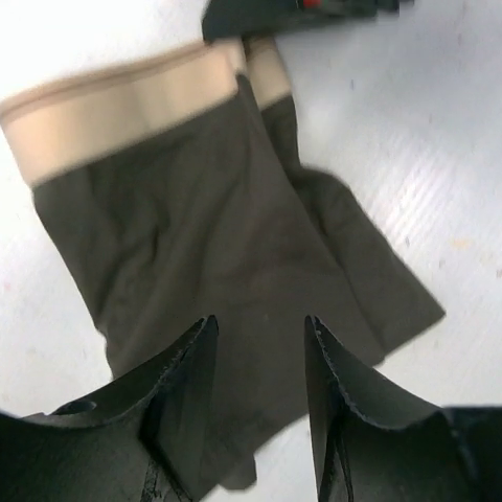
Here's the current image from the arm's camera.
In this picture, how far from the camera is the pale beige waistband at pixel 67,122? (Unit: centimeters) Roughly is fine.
Roughly 22 cm

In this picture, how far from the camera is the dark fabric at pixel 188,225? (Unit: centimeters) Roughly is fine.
Roughly 23 cm

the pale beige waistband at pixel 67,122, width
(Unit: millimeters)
Roughly 43 mm

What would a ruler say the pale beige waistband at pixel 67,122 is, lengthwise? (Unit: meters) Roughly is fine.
Roughly 0.14 m

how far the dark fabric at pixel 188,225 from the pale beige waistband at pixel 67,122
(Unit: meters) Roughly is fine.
Roughly 0.08 m

